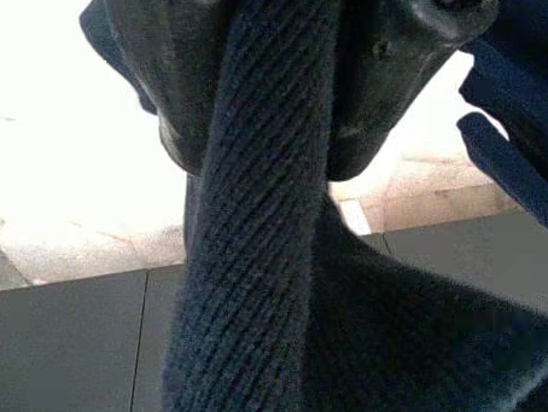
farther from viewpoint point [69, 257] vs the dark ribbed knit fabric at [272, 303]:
Point [69, 257].
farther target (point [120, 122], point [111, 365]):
Point [120, 122].
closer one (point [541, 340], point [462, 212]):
Point [541, 340].
